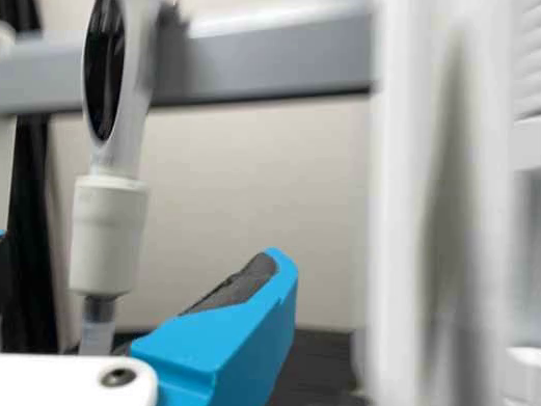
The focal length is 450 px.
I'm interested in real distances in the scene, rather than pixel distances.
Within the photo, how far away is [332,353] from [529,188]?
548 mm

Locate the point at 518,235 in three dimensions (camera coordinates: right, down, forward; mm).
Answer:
(96, 13, 178)

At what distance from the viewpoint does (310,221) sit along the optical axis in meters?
0.918

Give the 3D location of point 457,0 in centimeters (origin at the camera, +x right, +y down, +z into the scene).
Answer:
(9.3, -10.1, 23.2)

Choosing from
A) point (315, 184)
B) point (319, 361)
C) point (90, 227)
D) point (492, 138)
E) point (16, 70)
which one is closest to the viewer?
point (492, 138)

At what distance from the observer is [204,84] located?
0.816 ft

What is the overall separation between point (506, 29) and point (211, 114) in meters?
0.818

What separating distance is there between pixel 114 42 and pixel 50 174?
3.617 feet

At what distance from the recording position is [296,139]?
90.9 centimetres

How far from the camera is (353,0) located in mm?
231

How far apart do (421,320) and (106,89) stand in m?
0.192

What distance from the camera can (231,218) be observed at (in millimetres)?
976

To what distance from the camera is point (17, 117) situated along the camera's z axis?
302 millimetres

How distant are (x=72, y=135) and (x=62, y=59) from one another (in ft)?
3.149

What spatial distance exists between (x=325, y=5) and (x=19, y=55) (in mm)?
201

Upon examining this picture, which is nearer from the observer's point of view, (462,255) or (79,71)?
(462,255)

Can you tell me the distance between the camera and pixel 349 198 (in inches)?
35.00

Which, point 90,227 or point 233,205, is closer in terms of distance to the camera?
point 90,227

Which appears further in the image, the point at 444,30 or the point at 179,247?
the point at 179,247

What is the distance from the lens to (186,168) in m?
0.996

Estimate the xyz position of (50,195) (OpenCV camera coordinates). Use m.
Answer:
(-0.599, -0.019, 1.235)

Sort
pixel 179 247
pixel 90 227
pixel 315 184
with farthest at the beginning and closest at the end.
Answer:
pixel 179 247
pixel 315 184
pixel 90 227

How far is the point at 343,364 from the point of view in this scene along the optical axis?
0.635m
